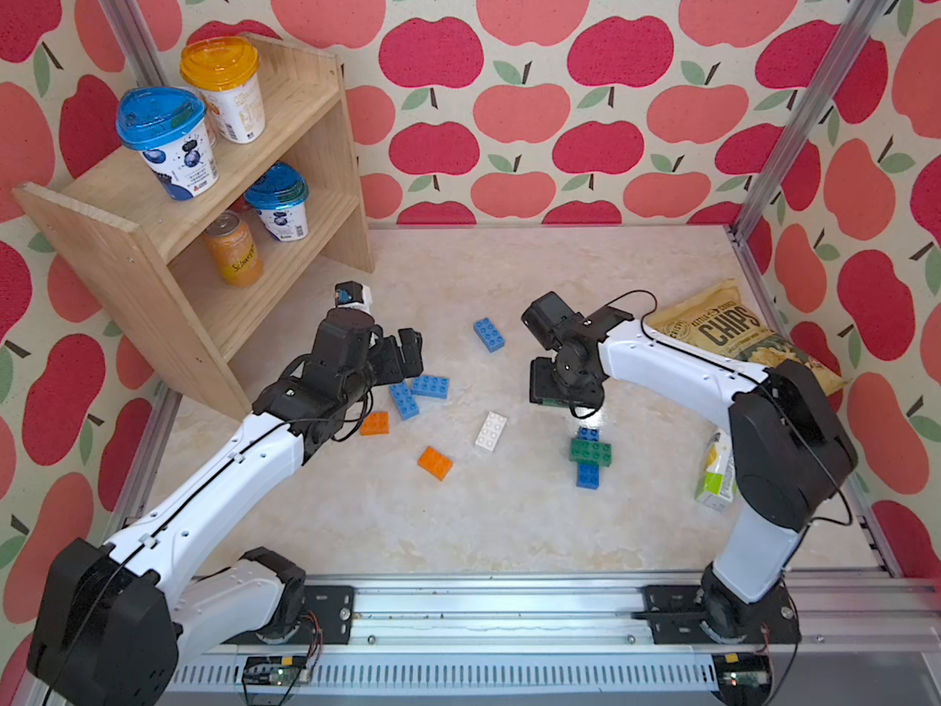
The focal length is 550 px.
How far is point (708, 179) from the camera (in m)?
1.182
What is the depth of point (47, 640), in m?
0.413
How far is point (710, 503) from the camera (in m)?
0.842
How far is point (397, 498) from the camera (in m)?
0.864
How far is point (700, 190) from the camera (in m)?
1.201
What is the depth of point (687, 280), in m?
1.146
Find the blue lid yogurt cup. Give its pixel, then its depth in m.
(174, 136), 0.596 m
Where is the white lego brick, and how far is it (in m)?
(489, 437), 0.911 m
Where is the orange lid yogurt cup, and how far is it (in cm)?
(224, 66), 66.3 cm
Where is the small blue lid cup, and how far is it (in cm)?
(279, 195), 84.9 cm
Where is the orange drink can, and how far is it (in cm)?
(235, 251), 79.9 cm
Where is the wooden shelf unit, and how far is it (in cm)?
(209, 285), 85.8 cm
